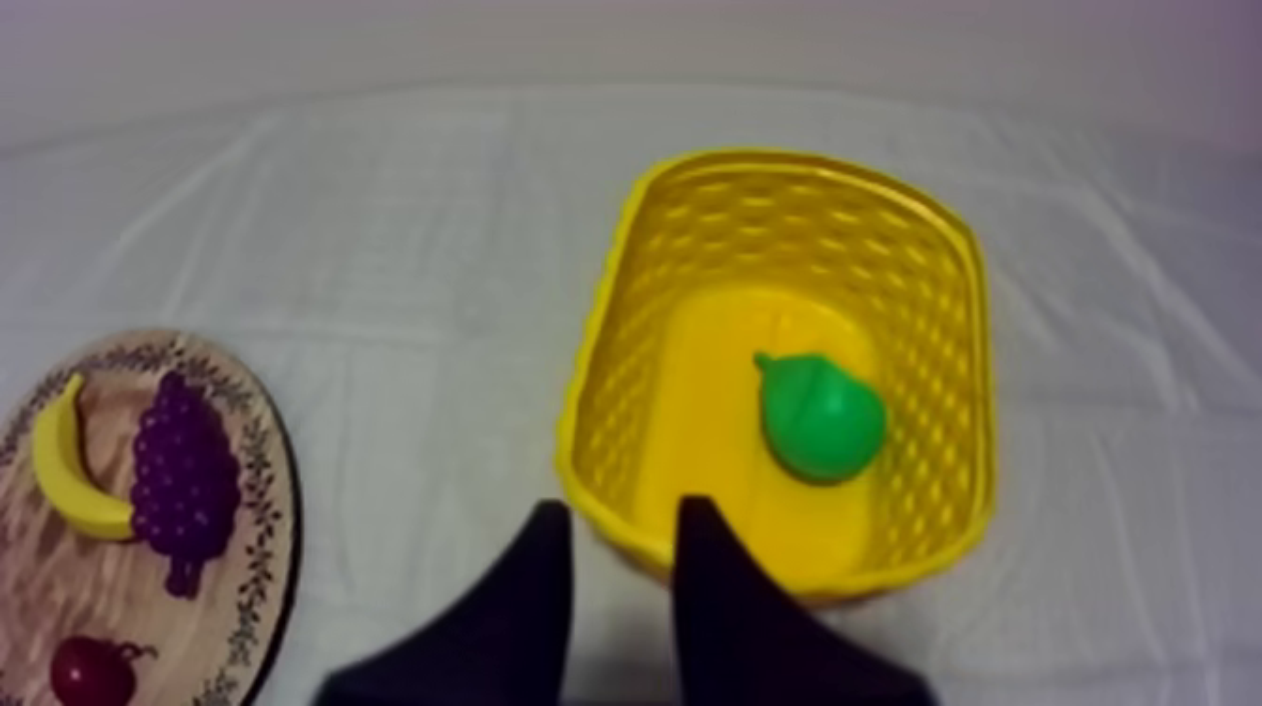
**Question:** 4 cm wide hole, the pear at pixel column 821, row 417 pass or not
**Answer:** No.

**Question:** Guess how far the basket at pixel column 601, row 357 is from the lens. I need it in cm.
**Answer:** Around 31.7 cm.

